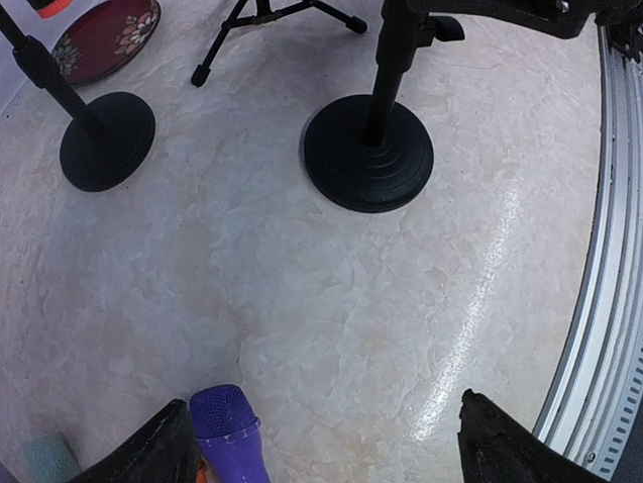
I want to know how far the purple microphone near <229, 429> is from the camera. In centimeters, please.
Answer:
about 20 cm
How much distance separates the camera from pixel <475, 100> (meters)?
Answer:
about 0.32 m
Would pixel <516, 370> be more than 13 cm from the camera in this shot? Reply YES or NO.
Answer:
YES
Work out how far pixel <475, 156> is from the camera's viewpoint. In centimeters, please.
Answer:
about 31 cm
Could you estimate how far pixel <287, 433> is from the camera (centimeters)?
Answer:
about 24 cm
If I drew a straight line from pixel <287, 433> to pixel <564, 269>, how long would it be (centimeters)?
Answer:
about 28 cm
